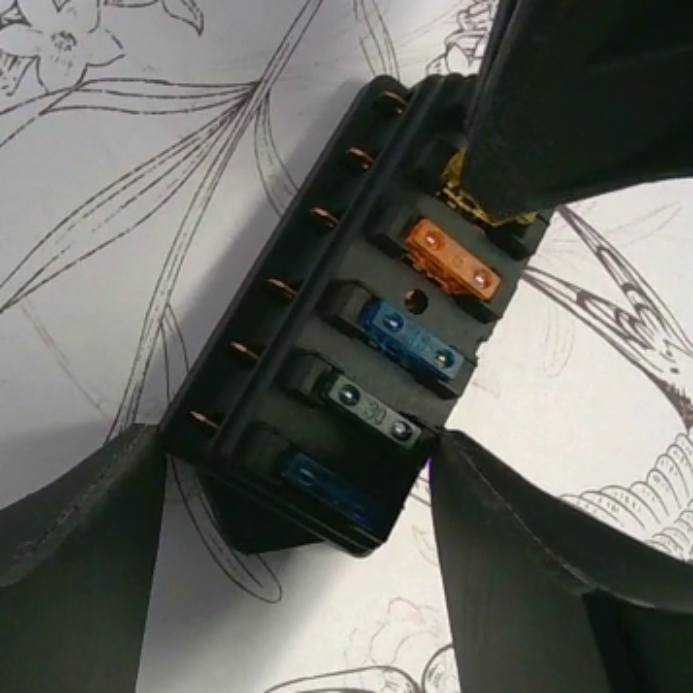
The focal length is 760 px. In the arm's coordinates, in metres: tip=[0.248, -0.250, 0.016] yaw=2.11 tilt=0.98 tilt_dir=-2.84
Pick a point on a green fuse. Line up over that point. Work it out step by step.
Green fuse: at (340, 393)
Going straight down, the gripper lands at: (274, 443)
Offset right in the image ~ 0.008 m
Offset up in the image ~ 0.009 m
Image right, in the arm's axes = (cos(yaw), sin(yaw)) = (cos(2.11), sin(2.11)) = (-0.513, 0.858)
Image up, in the arm's axes = (-sin(yaw), cos(yaw)) = (-0.858, -0.513)
Move = offset right * image right + offset up * image up = 0.008 * (-0.513, 0.858) + 0.009 * (-0.858, -0.513) = (-0.012, 0.002) m
Goal = tip + move = (0.248, -0.250) + (-0.012, 0.002) = (0.236, -0.248) m
Length of the move = sqrt((-0.012)**2 + 0.002**2) = 0.012 m
Lined up to begin with (within 0.02 m)? 0.012 < 0.02, so yes
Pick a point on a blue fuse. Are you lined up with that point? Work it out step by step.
Blue fuse: at (402, 338)
Going straight down, the gripper lands at: (274, 443)
Offset right in the image ~ 0.020 m
Offset up in the image ~ 0.020 m
Image right, in the arm's axes = (cos(yaw), sin(yaw)) = (cos(2.11), sin(2.11)) = (-0.513, 0.858)
Image up, in the arm's axes = (-sin(yaw), cos(yaw)) = (-0.858, -0.513)
Move = offset right * image right + offset up * image up = 0.020 * (-0.513, 0.858) + 0.020 * (-0.858, -0.513) = (-0.027, 0.007) m
Goal = tip + move = (0.248, -0.250) + (-0.027, 0.007) = (0.221, -0.243) m
Length of the move = sqrt((-0.027)**2 + 0.007**2) = 0.028 m
Lined up (within 0.02 m)? 0.028 >= 0.02, so no
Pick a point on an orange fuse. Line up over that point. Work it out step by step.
Orange fuse: at (435, 253)
Going straight down, the gripper lands at: (274, 443)
Offset right in the image ~ 0.026 m
Offset up in the image ~ 0.036 m
Image right, in the arm's axes = (cos(yaw), sin(yaw)) = (cos(2.11), sin(2.11)) = (-0.513, 0.858)
Image up, in the arm's axes = (-sin(yaw), cos(yaw)) = (-0.858, -0.513)
Move = offset right * image right + offset up * image up = 0.026 * (-0.513, 0.858) + 0.036 * (-0.858, -0.513) = (-0.044, 0.004) m
Goal = tip + move = (0.248, -0.250) + (-0.044, 0.004) = (0.204, -0.246) m
Length of the move = sqrt((-0.044)**2 + 0.004**2) = 0.044 m
Lined up to begin with (within 0.02 m)? 0.044 >= 0.02, so no
